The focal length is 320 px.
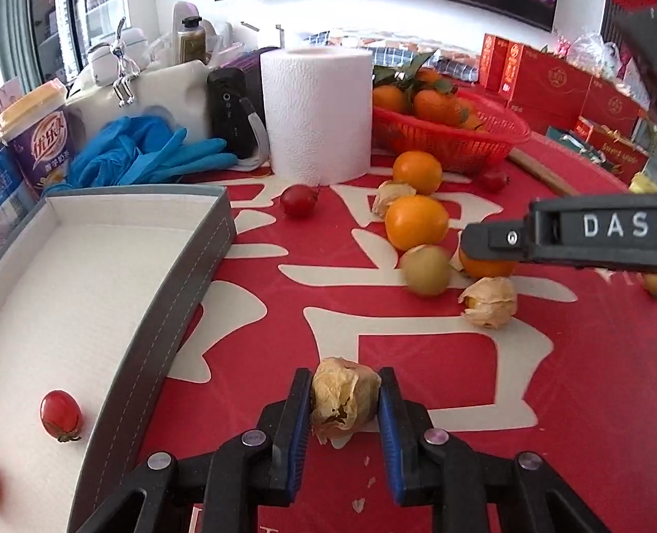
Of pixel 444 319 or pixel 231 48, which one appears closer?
pixel 444 319

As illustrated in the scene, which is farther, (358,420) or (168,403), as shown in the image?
(168,403)

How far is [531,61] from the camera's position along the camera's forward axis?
91.2 centimetres

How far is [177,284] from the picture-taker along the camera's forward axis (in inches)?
5.20

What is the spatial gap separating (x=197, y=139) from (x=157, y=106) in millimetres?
51

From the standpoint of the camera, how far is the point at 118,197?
0.190m

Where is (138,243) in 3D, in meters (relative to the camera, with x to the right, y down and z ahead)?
(-0.133, -0.019, 0.192)

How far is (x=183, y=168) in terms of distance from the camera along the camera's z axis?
227mm

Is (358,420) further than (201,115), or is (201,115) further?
(201,115)

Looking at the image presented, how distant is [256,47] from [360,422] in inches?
73.27

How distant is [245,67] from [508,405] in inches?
11.57

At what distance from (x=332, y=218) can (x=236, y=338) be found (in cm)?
10.2

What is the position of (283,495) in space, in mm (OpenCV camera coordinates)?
(-11, 53, 59)

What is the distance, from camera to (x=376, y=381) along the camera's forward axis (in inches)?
4.09

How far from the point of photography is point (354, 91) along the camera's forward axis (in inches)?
7.52

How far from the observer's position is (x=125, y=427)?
0.303 ft

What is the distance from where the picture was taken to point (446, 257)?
0.149 metres

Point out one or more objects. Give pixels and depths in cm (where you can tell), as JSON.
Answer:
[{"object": "grey tray", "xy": [181, 277], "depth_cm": 13.4}, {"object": "cherry tomato", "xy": [59, 413]}, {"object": "red tabletop", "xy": [580, 385], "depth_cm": 11.9}, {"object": "papery husked fruit", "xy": [344, 400], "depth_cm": 9.6}]
